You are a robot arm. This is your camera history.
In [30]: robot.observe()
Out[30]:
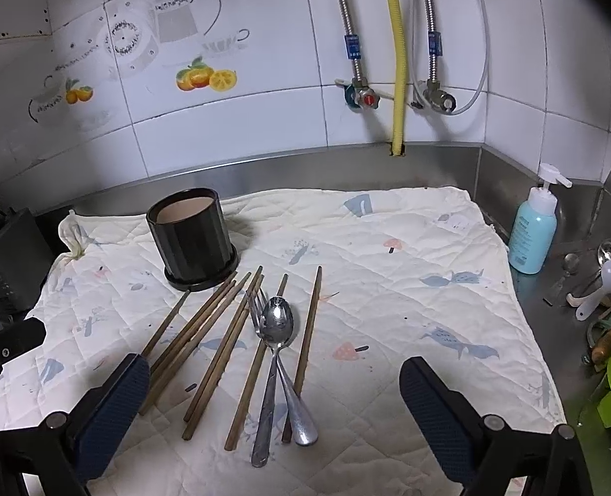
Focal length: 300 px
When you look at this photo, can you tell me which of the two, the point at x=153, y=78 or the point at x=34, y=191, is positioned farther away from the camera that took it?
The point at x=34, y=191
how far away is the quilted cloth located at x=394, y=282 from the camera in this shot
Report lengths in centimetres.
37.4 centimeters
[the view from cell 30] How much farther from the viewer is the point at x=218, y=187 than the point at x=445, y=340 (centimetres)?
20.9 centimeters
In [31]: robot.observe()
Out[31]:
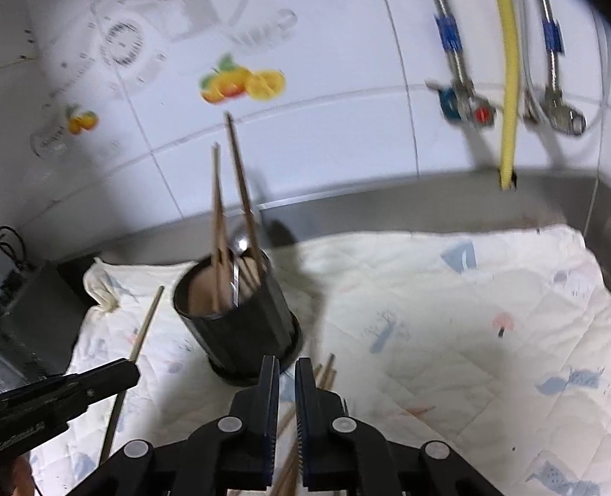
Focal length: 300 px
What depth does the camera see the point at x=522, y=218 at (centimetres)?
34.2 centimeters
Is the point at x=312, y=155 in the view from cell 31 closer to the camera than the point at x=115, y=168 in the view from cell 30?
Yes
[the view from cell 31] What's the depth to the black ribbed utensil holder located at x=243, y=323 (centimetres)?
25.0 centimeters
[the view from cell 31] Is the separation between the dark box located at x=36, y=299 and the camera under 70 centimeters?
Yes
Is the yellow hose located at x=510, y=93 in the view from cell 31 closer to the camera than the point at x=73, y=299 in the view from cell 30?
Yes
